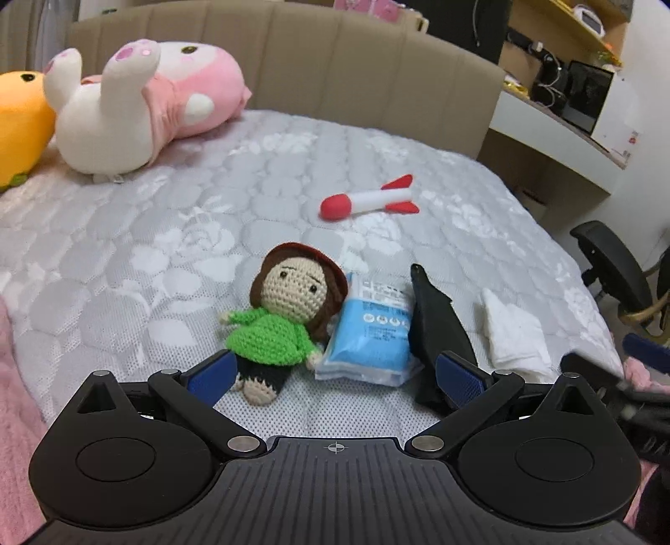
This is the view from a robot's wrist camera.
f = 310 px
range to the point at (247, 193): 42.3 cm.
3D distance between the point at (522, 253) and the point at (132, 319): 57.1 cm.
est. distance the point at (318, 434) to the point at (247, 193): 33.6 cm.
